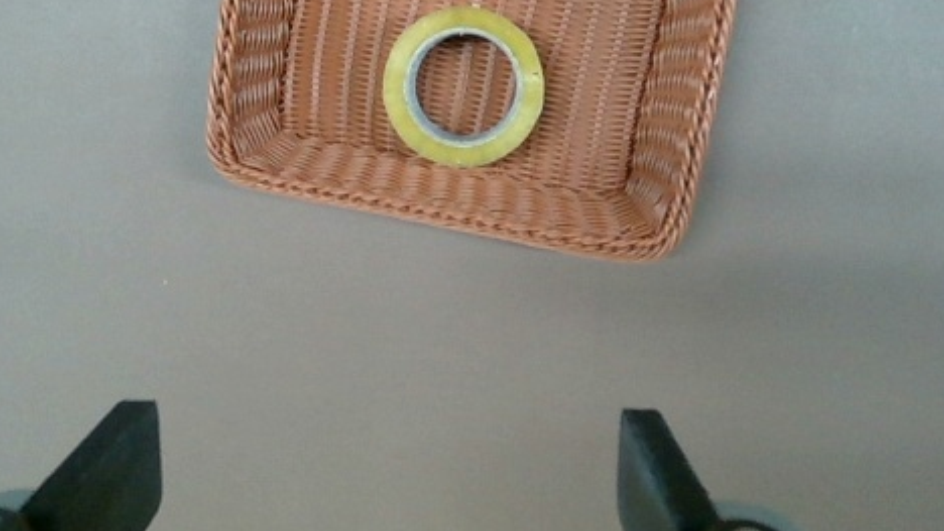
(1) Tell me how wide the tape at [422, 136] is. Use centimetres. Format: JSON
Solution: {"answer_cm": 11.2}
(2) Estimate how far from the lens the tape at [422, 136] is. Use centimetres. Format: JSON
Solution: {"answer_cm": 57.0}
